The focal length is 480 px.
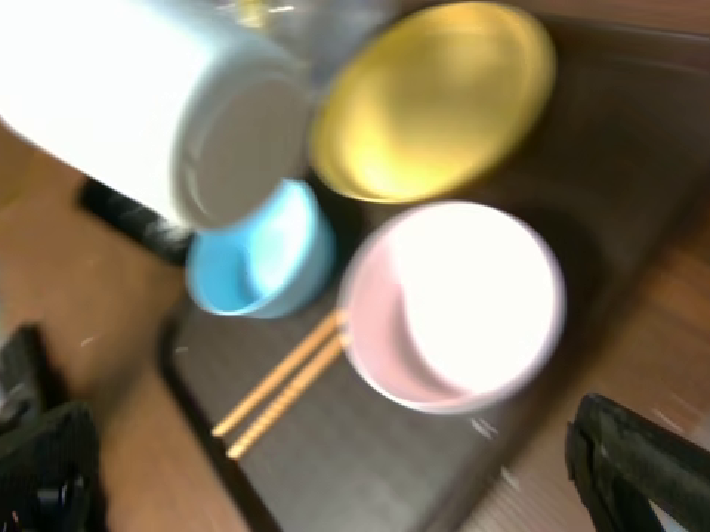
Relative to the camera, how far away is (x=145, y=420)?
16.23 inches

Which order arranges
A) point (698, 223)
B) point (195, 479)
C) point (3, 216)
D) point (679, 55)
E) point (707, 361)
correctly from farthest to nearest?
1. point (3, 216)
2. point (195, 479)
3. point (679, 55)
4. point (698, 223)
5. point (707, 361)

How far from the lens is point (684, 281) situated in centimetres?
25.3

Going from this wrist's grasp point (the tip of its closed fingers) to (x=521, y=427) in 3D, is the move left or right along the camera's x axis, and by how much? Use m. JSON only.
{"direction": "right", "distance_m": 0.095}

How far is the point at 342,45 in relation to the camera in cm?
47.8

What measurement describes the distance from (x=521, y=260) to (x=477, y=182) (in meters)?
0.092

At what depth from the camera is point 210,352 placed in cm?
40.5

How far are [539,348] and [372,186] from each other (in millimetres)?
197

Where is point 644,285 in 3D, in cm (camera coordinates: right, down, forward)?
(15.1, 1.0, 26.0)

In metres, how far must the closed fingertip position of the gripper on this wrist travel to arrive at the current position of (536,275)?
0.187

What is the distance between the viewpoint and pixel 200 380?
39.7cm

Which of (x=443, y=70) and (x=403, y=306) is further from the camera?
(x=443, y=70)

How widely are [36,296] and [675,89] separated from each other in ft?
2.324

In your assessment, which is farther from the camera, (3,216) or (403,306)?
(3,216)

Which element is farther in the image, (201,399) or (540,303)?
(201,399)

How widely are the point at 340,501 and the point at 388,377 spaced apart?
8.6 cm

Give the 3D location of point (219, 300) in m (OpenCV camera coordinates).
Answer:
(-0.110, 0.028, 0.384)

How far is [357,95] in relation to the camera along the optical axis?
423 mm

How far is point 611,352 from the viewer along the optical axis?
0.256 metres

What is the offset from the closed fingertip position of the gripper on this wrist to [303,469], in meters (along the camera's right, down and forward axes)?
(-0.028, 0.100, 0.222)

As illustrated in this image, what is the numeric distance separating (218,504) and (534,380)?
235mm

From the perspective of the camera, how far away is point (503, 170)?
0.332 m

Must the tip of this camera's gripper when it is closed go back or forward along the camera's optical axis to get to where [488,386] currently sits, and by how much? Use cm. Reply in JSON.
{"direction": "forward", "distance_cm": 17.9}

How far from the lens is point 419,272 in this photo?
0.310m

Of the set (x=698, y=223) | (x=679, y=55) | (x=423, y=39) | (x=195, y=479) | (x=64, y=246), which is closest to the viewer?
(x=698, y=223)

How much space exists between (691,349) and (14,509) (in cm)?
27.3

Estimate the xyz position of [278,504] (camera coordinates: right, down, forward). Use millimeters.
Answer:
(-51, 159, 316)
